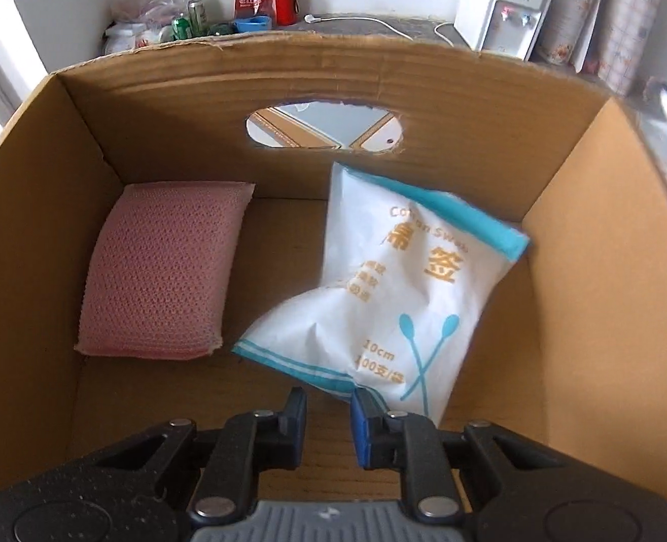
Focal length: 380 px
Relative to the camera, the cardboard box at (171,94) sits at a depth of 16.8 centimeters.
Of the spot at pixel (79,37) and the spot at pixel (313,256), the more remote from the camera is the spot at pixel (79,37).
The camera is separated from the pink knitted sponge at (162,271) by 17.7 centimeters.
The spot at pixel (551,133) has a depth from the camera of 17.3 centimeters.
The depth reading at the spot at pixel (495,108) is 16.8 centimeters.
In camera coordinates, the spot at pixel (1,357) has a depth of 11.0 centimeters.
